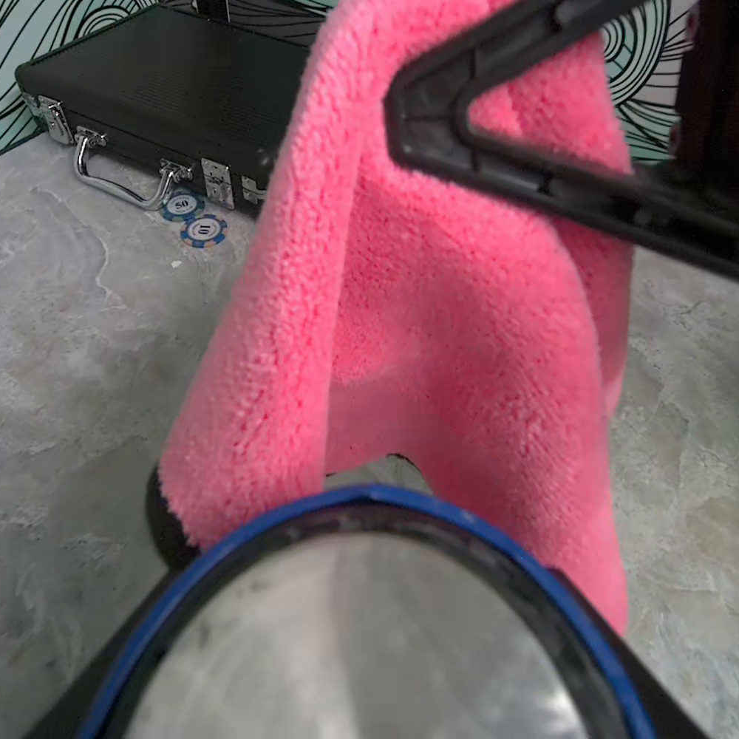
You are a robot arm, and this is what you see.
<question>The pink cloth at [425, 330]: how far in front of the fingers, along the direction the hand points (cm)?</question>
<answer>Estimated 2.8 centimeters.</answer>
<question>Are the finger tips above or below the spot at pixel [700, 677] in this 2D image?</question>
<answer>The finger tips appear above the spot at pixel [700, 677] in the 2D image.</answer>
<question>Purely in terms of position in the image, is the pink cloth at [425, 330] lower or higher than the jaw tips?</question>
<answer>In the image, the pink cloth at [425, 330] appears higher than the jaw tips.</answer>
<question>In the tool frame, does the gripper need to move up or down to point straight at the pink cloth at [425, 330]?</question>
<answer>To aim directly at the pink cloth at [425, 330], the end effector must shift, in its own frame, up.</answer>
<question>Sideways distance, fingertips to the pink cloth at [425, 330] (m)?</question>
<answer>Roughly 0.013 meters to the right for the pink cloth at [425, 330].</answer>
